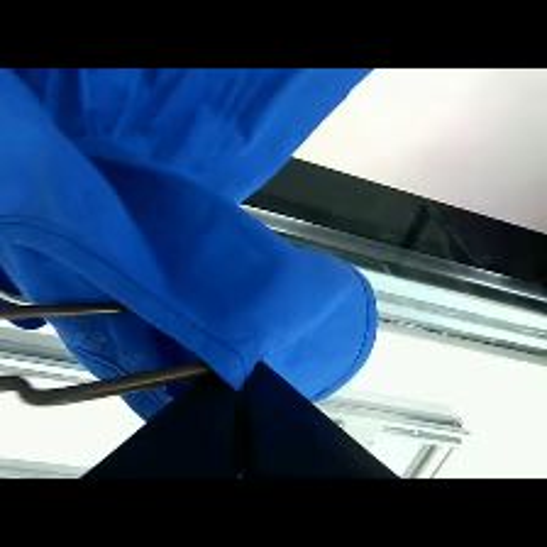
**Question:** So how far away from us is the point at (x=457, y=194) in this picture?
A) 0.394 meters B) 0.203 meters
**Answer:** A)

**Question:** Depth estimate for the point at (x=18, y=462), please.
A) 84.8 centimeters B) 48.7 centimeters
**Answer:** B)

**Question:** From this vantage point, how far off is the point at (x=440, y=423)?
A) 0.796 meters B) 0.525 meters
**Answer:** B)

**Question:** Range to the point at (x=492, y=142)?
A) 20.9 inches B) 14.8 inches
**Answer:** B)

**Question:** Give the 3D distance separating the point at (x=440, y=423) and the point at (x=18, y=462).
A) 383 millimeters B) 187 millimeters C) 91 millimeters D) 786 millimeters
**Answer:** A)

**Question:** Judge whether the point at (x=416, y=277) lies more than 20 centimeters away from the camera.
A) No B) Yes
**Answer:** B)

